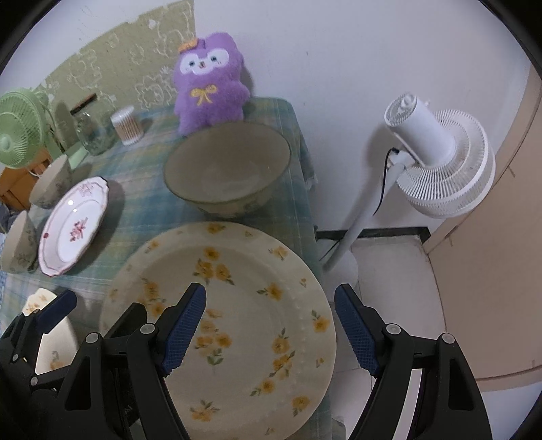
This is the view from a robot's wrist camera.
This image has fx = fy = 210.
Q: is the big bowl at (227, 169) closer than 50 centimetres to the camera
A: yes
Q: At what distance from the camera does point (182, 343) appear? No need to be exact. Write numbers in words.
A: eight centimetres
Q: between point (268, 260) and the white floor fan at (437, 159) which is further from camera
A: the white floor fan at (437, 159)
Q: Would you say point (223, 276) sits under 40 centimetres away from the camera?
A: yes
